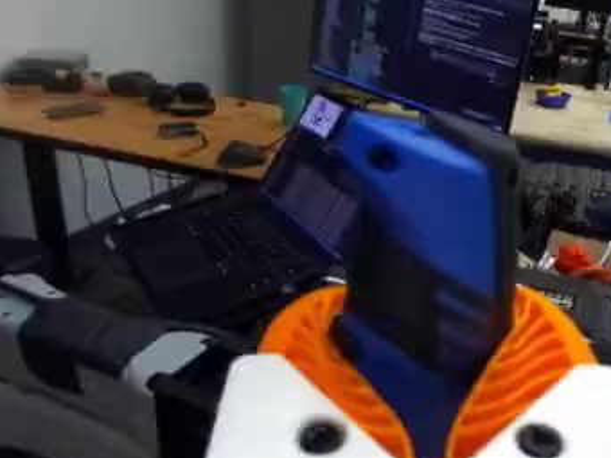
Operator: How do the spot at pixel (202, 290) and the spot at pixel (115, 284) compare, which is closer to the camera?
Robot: spot at pixel (202, 290)
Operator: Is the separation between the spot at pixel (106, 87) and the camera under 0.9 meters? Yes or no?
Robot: No.
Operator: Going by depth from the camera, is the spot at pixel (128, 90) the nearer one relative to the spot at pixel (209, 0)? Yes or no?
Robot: Yes.
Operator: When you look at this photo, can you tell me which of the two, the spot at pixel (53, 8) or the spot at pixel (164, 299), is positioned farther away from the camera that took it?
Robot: spot at pixel (53, 8)
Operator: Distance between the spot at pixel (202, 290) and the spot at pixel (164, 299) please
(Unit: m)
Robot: 0.05
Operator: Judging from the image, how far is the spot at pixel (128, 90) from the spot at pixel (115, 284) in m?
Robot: 0.82
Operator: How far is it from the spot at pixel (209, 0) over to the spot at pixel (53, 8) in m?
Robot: 0.94
